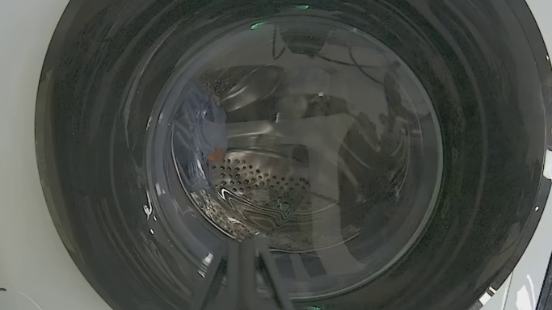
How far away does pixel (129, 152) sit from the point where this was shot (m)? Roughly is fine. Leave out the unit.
0.36
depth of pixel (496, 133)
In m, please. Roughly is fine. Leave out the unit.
0.33
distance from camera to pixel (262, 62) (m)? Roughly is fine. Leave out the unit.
0.37
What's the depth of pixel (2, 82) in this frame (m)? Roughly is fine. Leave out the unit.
0.36
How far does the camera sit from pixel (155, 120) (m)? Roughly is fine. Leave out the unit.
0.36
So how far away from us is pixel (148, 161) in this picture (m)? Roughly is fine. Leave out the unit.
0.38
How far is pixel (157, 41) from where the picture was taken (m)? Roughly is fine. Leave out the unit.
0.33
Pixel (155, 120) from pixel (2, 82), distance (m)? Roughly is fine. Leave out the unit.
0.15
